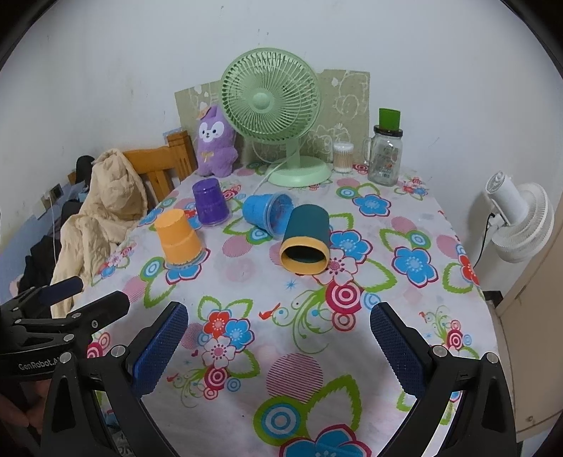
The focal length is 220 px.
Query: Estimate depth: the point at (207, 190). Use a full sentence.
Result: From the viewpoint of this photo, the point at (207, 190) is 37.8 cm away.
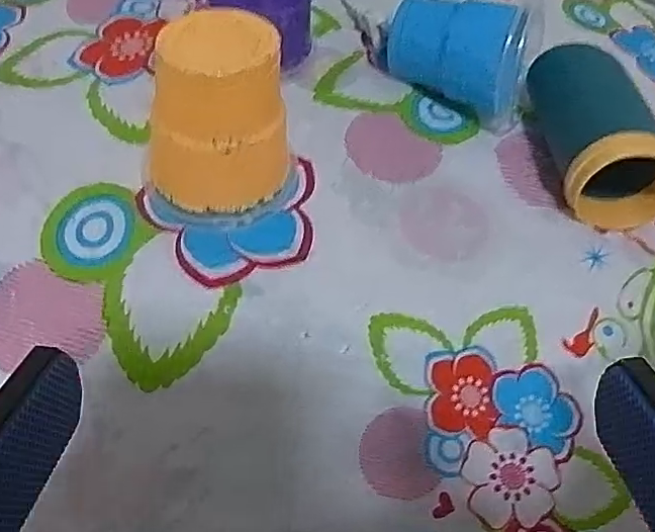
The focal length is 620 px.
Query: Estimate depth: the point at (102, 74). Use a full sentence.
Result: From the viewpoint of this photo, the point at (102, 74) is 34.3 cm away.
